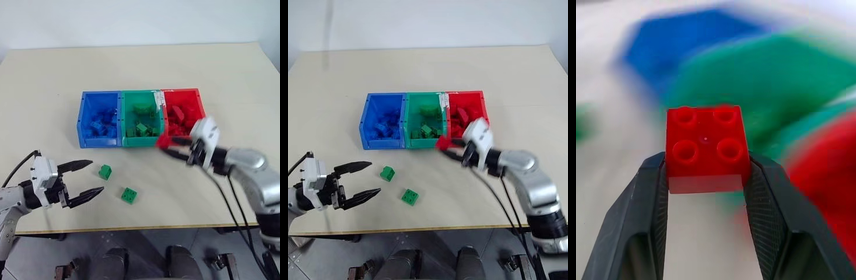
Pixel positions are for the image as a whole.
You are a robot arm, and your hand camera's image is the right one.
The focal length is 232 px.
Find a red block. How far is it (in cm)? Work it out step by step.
Position in the image: (706, 149)
Edge pixels: (706, 107), (708, 192)
Size in the image = sqrt((708 - 706)^2 + (192 - 107)^2) = 85 px
Real size: about 3.5 cm
Distance = focal length * real size / size in the image = 232 * 3.5 / 85 = 9.6 cm
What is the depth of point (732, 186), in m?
0.092
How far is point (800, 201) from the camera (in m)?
0.062
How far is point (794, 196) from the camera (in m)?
0.063
